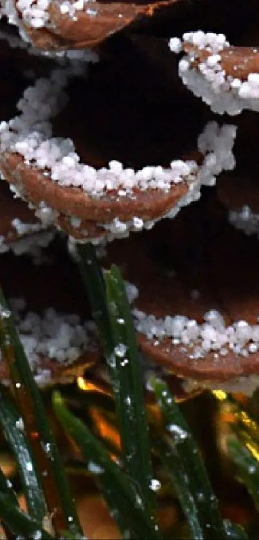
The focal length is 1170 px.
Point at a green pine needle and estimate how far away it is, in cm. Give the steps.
Location: (128, 392)
Edge pixels: (113, 266), (151, 521)
Apparent size = √((151 - 113)² + (521 - 266)²) = 258 px
True size ≈ 1.9 cm
Distance from the camera = focal length × true size / apparent size = 1170 × 1.9 / 258 = 8.6 cm
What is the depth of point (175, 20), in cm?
8.9
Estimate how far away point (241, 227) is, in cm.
10.1
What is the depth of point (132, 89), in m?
0.096
